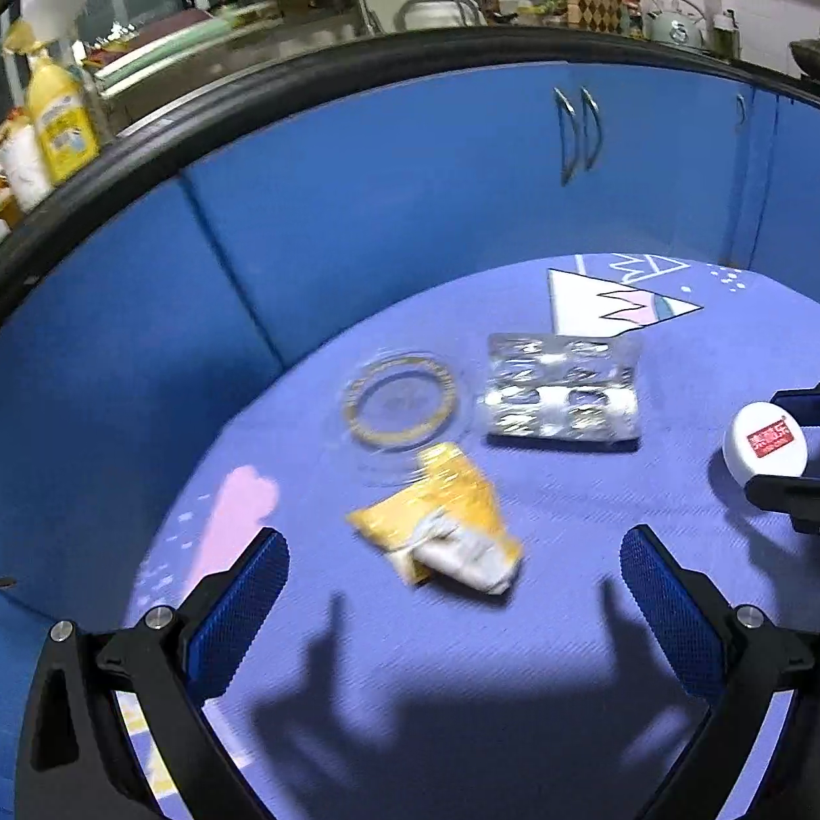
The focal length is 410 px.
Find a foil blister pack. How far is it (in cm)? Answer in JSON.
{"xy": [552, 387], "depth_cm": 19.5}
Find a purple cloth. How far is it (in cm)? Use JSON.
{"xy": [390, 717], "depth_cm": 11.8}
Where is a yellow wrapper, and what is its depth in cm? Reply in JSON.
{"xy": [453, 485], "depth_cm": 15.8}
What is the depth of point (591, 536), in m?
0.151
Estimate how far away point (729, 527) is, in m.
0.140
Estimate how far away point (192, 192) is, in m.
0.179
